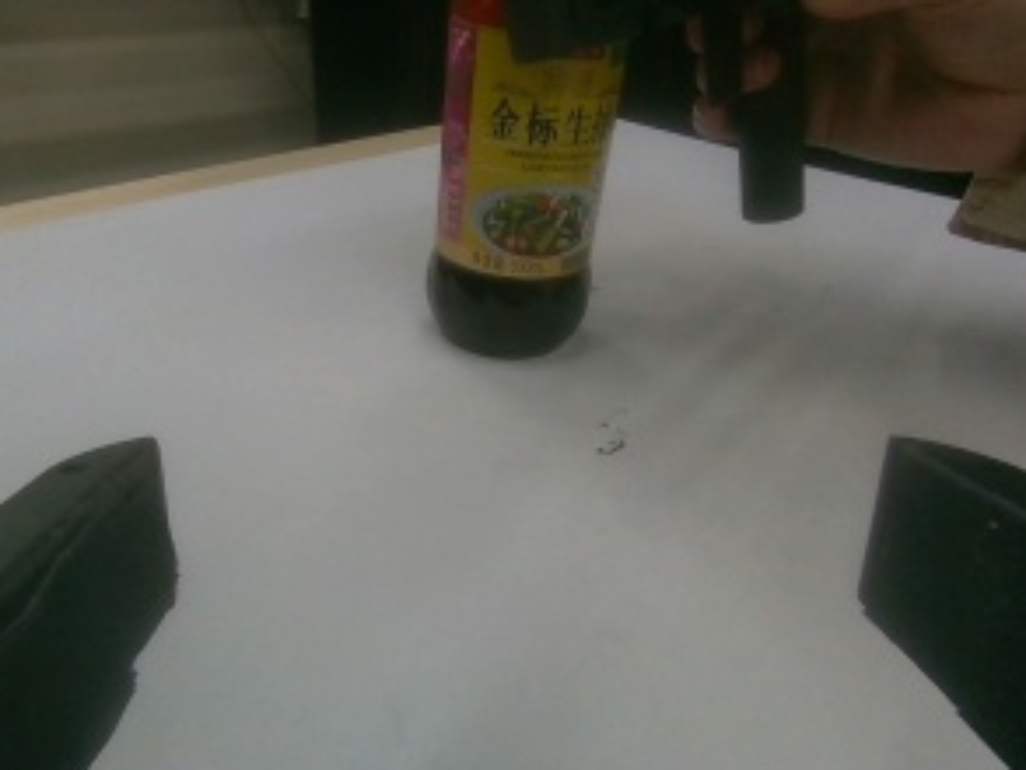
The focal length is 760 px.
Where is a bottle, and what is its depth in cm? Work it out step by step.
Location: (527, 113)
Endpoints: (510, 353), (535, 64)
Size in pixels = sqrt((535 - 510)^2 + (353 - 64)^2) = 290 px
Physical size: about 10.2 cm
Depth = focal length * physical size / size in pixels = 760 * 10.2 / 290 = 26.7 cm
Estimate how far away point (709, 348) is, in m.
0.317
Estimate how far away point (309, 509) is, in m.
0.219
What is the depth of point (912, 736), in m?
0.168
